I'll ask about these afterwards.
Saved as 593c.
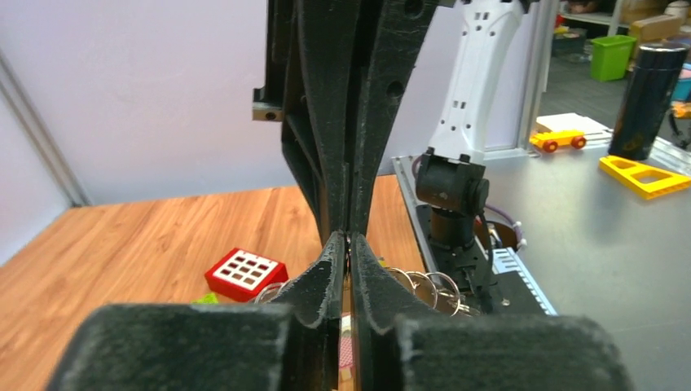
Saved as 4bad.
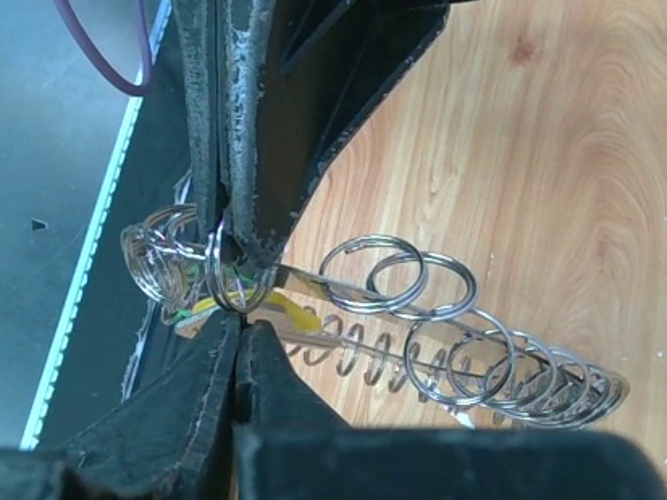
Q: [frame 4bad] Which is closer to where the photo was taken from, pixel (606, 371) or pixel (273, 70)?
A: Pixel (273, 70)
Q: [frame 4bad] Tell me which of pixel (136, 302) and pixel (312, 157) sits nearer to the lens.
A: Pixel (312, 157)
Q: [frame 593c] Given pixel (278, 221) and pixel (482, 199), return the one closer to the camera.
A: Pixel (482, 199)
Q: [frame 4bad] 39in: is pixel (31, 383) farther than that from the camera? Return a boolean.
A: False
